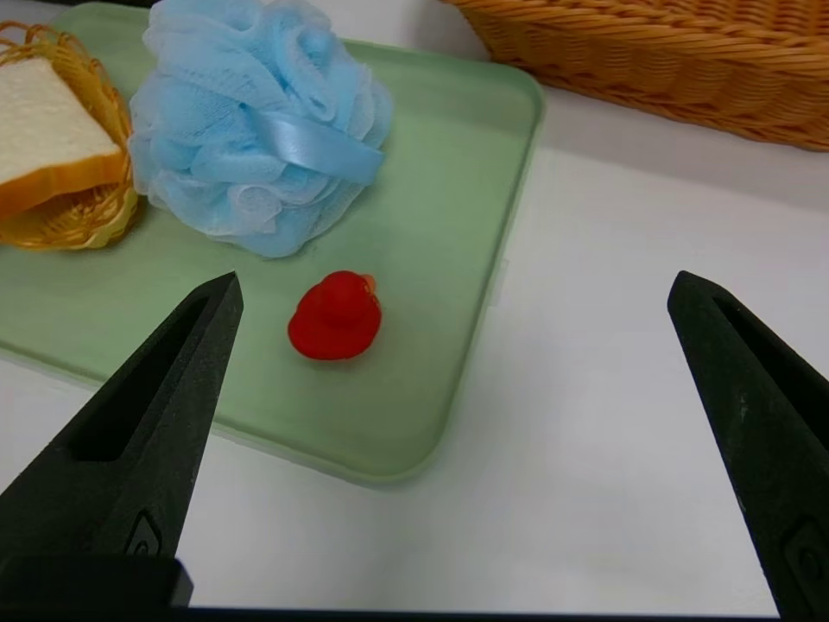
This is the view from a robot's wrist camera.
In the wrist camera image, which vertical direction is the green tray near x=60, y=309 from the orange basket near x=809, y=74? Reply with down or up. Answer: down
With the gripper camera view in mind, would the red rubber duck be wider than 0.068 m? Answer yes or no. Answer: No.
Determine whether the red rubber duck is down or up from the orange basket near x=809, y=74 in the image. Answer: down
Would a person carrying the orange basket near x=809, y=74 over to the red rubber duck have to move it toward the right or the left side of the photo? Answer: left
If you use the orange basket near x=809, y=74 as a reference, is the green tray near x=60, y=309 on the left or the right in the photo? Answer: left
